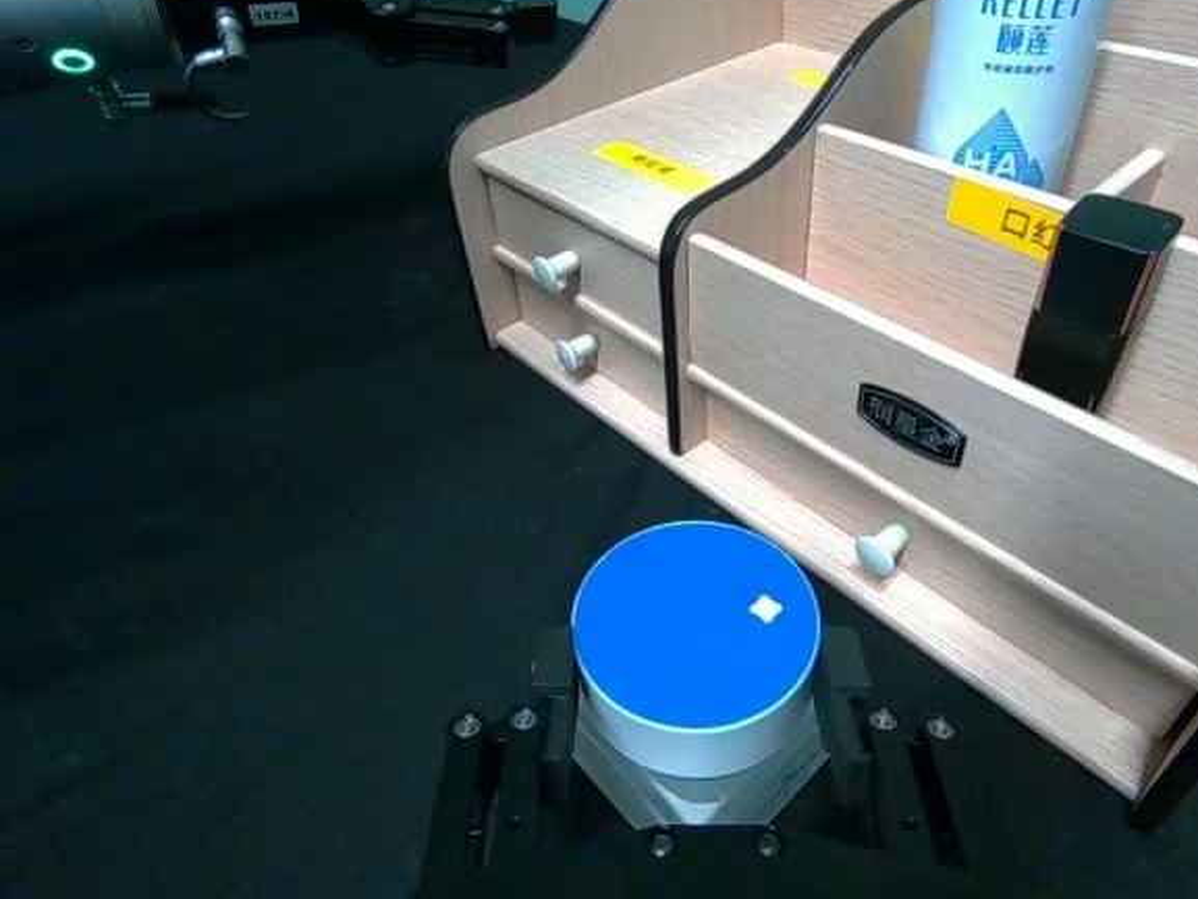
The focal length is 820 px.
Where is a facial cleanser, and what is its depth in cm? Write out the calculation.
Pixel: (1026, 25)
Edge pixels: (932, 8), (1095, 51)
Apparent size = √((1095 − 932)² + (51 − 8)²) = 169 px
Physical size ≈ 4.3 cm
Distance from the camera = focal length × physical size / apparent size = 820 × 4.3 / 169 = 20.9 cm
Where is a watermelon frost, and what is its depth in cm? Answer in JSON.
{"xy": [698, 655], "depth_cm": 14.9}
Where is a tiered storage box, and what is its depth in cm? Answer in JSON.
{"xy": [729, 133], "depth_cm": 30.4}
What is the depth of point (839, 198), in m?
0.255
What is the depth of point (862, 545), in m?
0.227
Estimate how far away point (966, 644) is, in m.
0.222
